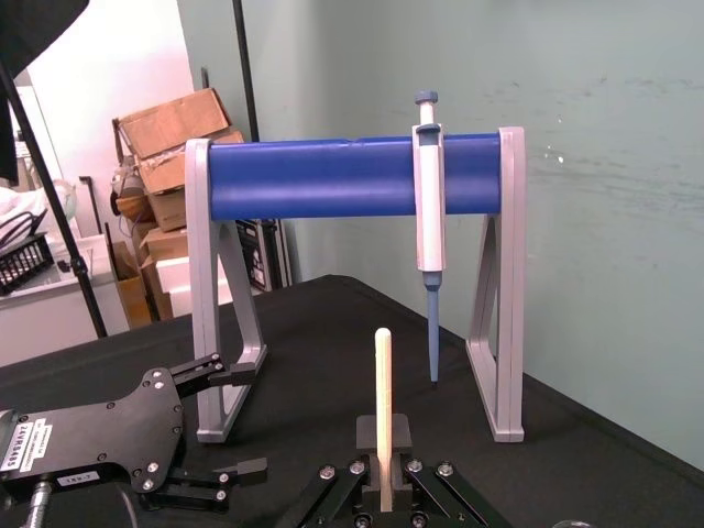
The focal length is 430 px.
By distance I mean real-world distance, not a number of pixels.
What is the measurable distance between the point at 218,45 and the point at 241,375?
191.9 centimetres

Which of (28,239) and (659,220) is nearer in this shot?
(659,220)

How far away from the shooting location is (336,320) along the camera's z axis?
2.089 feet

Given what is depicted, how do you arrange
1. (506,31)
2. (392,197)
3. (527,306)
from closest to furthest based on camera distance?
(392,197) → (506,31) → (527,306)

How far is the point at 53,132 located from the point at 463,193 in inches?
93.25

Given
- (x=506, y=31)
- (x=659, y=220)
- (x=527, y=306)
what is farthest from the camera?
(x=527, y=306)

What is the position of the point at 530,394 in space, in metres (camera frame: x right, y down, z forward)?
(0.187, 0.132, 0.463)

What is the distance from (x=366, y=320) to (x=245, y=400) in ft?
0.723

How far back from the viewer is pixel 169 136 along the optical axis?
1552 millimetres

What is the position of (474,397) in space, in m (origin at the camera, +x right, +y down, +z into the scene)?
(0.126, 0.135, 0.461)

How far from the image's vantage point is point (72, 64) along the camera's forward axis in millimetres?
2028

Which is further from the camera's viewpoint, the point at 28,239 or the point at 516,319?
the point at 28,239

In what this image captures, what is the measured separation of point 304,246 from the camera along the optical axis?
5.312ft

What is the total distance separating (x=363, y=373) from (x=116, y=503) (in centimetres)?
27.0

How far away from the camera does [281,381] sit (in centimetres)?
50.4

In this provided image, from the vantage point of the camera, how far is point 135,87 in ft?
7.168

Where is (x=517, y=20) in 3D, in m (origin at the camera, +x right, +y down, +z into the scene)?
(0.256, -0.399, 0.682)

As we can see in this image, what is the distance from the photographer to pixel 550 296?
30.00 inches

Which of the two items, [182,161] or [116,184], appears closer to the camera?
[182,161]

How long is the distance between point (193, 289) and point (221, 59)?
178.5cm

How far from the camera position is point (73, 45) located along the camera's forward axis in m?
2.008

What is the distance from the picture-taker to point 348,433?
421 mm

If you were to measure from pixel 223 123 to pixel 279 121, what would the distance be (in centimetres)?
26.3
